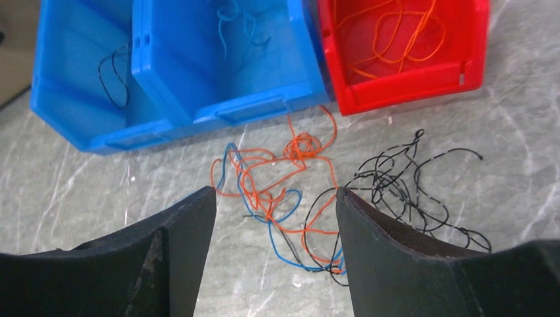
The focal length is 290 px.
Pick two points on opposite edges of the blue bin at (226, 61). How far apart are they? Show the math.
Physical size ≈ 17.0 cm
Edges: (131, 66), (319, 66)
Size in pixels = 319 - 131 = 188 px
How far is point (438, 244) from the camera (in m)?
0.075
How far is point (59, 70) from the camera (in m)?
0.327
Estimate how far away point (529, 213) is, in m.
0.234
